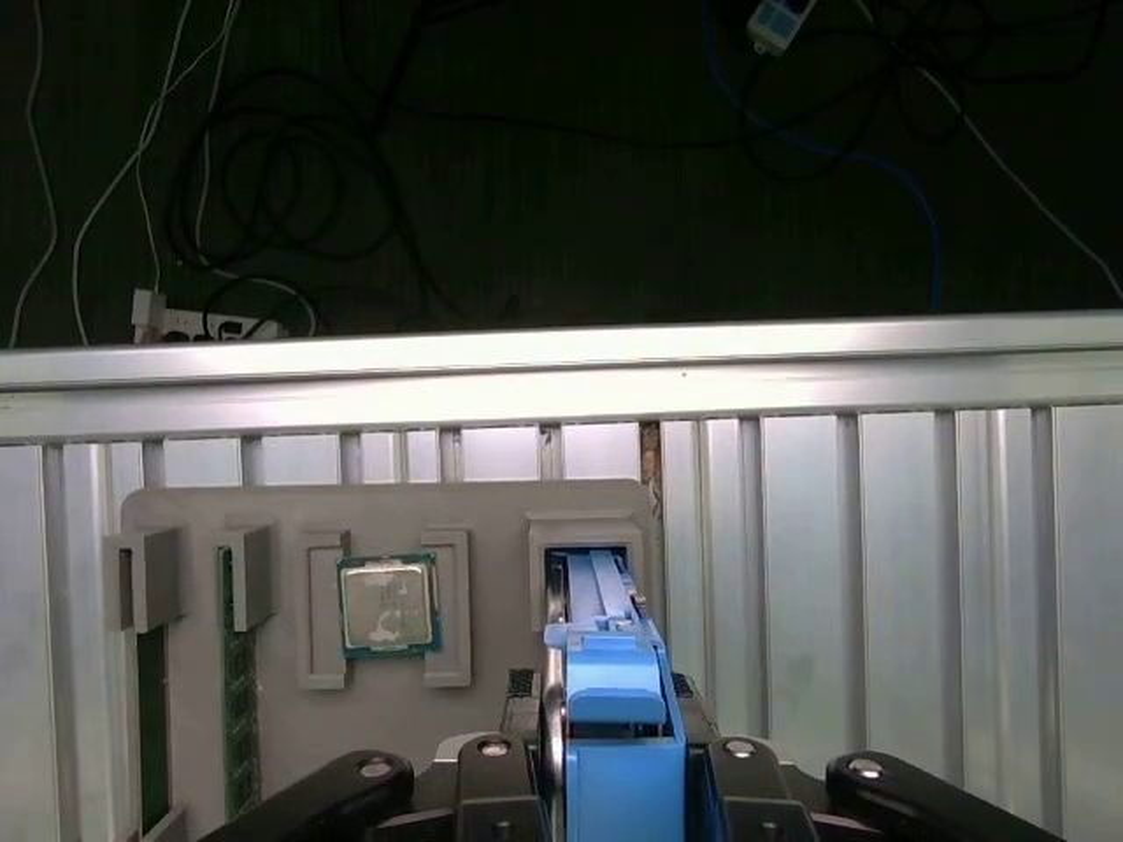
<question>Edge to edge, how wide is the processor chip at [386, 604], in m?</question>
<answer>0.036 meters</answer>
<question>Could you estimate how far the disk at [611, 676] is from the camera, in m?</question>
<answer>0.123 meters</answer>
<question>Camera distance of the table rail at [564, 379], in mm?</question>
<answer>277 millimeters</answer>
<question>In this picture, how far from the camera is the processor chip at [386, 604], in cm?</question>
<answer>25.6 centimeters</answer>
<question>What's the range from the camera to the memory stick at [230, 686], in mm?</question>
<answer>245 millimeters</answer>
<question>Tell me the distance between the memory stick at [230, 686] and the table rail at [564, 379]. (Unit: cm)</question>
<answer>16.6 centimeters</answer>
